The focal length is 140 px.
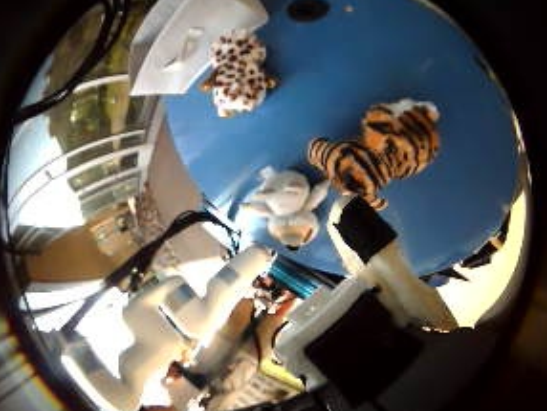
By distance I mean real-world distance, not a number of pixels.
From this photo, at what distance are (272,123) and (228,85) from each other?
10.1 centimetres

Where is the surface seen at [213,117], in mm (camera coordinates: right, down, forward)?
(-141, -211, 297)

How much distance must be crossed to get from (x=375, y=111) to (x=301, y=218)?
172mm

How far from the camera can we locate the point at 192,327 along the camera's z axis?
9.54 inches

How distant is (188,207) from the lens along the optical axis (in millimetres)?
2147

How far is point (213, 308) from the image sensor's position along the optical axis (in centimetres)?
28.9

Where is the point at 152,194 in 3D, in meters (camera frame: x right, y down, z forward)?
(-3.203, -0.311, 3.094)

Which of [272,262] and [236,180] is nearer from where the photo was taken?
[236,180]

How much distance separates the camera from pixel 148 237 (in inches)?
172.35

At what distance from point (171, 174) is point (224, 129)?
95.51 inches

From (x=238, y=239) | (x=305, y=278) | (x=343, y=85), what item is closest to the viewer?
(x=343, y=85)

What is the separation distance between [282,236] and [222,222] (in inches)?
13.64

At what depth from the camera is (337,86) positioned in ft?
0.540

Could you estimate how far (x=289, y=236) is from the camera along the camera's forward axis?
0.766 ft

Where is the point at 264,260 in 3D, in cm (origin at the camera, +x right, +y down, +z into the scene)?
(-2.6, 17.6, 44.4)

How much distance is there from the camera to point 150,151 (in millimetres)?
2150

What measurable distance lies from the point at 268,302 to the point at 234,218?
56.4 cm

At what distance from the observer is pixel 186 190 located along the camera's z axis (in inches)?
77.75

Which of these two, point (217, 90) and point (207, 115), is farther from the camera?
point (207, 115)

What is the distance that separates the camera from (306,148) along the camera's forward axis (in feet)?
0.757

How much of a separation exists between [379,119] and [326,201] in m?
0.167

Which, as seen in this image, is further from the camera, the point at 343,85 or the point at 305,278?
the point at 305,278

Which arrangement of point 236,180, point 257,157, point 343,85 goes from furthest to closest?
point 236,180
point 257,157
point 343,85
